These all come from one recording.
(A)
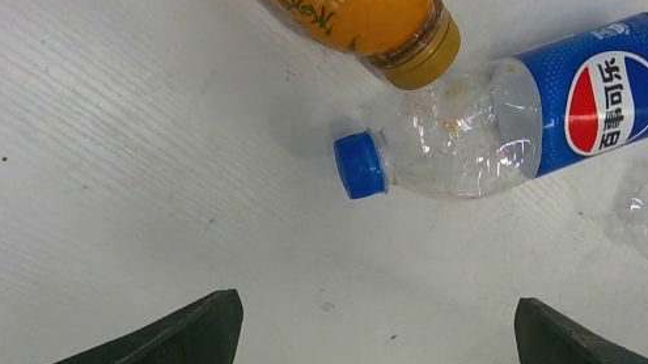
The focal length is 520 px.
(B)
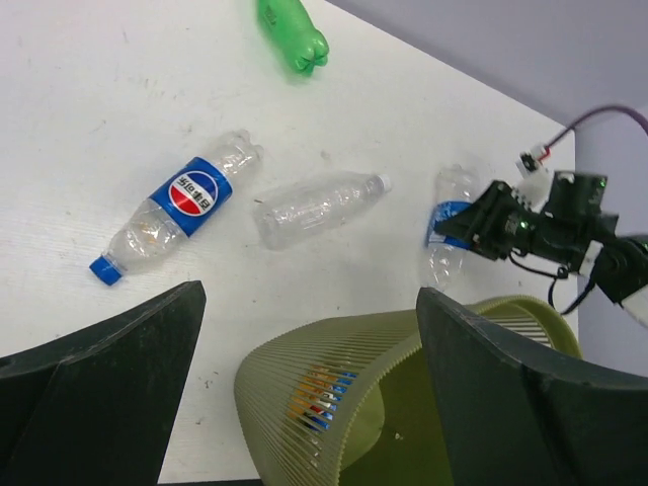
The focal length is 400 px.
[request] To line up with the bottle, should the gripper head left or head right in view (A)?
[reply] Right
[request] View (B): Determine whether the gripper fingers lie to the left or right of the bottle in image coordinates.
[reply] Right
